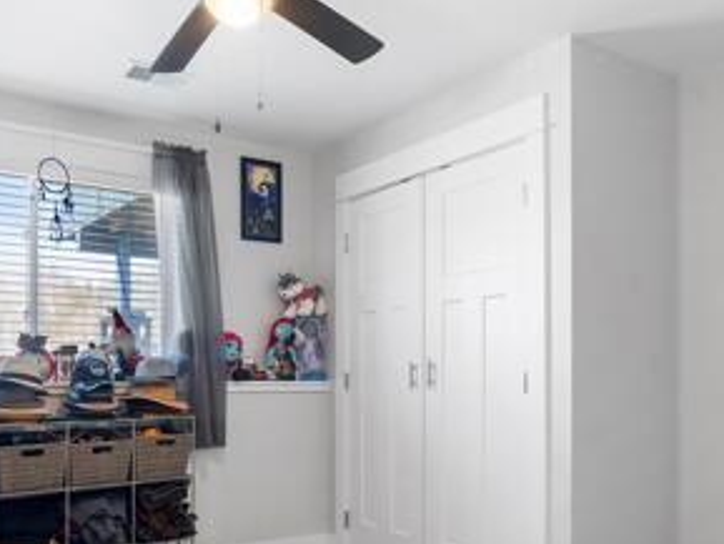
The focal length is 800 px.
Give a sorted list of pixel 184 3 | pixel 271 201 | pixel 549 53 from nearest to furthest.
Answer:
pixel 184 3
pixel 549 53
pixel 271 201

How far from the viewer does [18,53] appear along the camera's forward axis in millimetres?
3169

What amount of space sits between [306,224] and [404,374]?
45.6 inches

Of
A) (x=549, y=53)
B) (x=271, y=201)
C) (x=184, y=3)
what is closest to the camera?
(x=184, y=3)

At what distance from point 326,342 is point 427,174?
1.17 meters

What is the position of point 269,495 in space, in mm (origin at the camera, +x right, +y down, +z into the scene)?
(-499, 1187, 4187)

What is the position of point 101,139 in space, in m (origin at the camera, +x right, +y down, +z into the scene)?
(-1.30, -0.66, 3.89)

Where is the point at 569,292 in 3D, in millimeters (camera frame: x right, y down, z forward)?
(802, 81, 3212)

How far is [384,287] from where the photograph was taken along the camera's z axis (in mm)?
4147

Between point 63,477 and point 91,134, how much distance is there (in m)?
1.68

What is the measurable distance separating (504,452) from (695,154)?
1531mm

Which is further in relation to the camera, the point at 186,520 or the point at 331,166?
the point at 331,166

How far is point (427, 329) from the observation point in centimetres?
388

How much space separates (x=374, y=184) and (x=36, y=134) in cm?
170

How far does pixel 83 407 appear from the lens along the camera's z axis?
332cm

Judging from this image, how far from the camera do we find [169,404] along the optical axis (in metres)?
3.58

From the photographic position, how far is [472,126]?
3650mm

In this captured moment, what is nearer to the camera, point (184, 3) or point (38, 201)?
point (184, 3)

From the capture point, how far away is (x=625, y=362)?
3385 mm

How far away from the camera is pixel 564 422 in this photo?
319 cm

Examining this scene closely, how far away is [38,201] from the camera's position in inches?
146

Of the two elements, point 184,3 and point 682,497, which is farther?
point 682,497

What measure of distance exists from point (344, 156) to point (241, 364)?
1.30 metres
